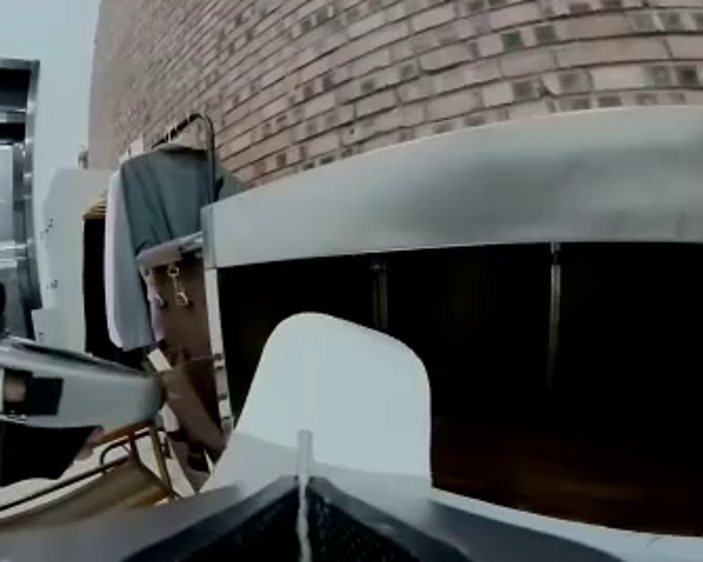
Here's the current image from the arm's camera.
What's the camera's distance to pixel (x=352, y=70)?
83.2 centimeters
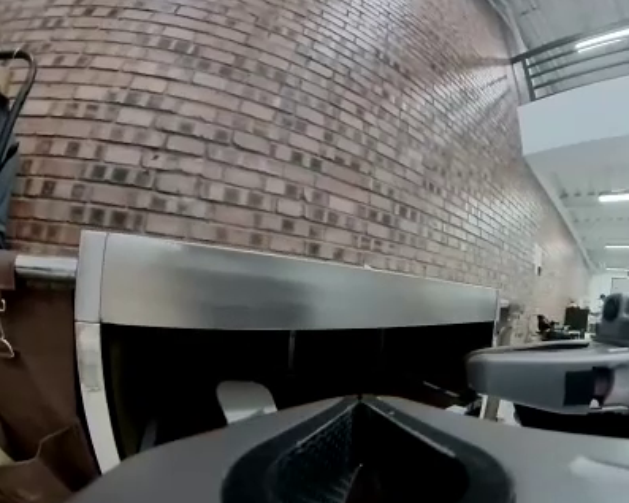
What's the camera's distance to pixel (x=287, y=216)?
81.3 centimeters
